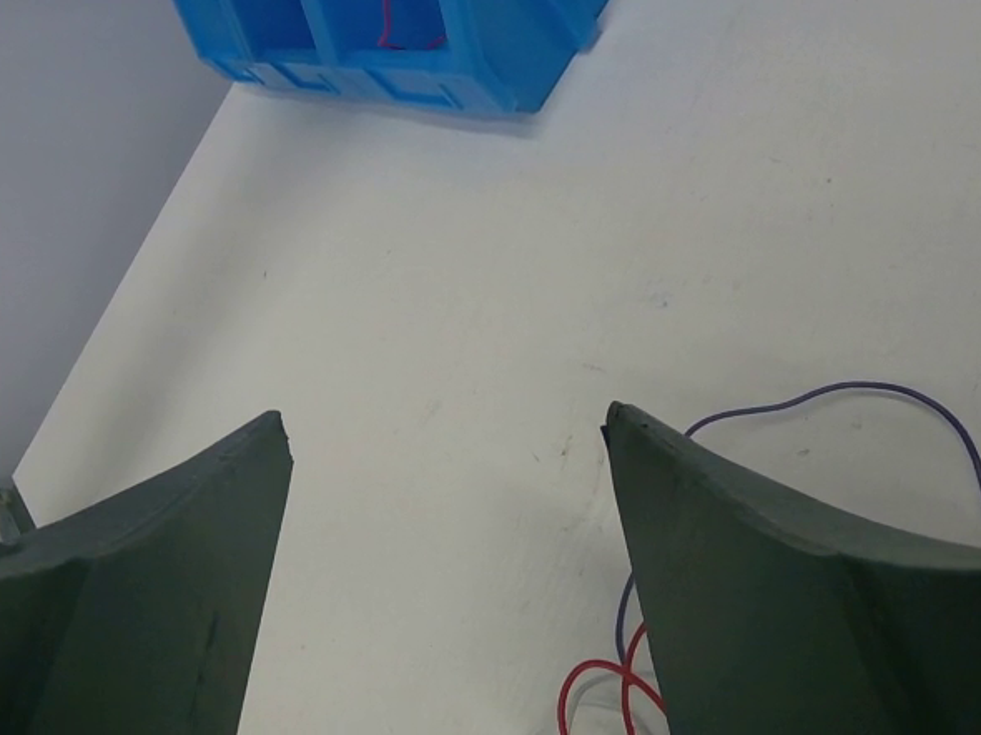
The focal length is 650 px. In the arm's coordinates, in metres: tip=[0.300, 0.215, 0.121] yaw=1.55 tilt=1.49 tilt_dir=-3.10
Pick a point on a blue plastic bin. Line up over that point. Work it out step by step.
Blue plastic bin: pixel (492, 12)
Going straight down, the gripper lands at: (654, 535)
Offset right in the picture ≈ -0.005 m
Offset up in the picture ≈ 0.231 m
Picture right, in the arm's axes = (cos(yaw), sin(yaw)) = (cos(1.55), sin(1.55)) = (0.021, 1.000)
Picture up, in the arm's axes = (-sin(yaw), cos(yaw)) = (-1.000, 0.021)
Move = offset right × picture right + offset up × picture up = -0.005 × (0.021, 1.000) + 0.231 × (-1.000, 0.021) = (-0.231, 0.000) m
Goal = tip + move = (0.300, 0.215) + (-0.231, 0.000) = (0.069, 0.215) m
Length of the move = √((-0.231)² + 0.000²) = 0.231 m
Lined up to begin with (within 0.02 m)? 0.231 ≥ 0.02, so no
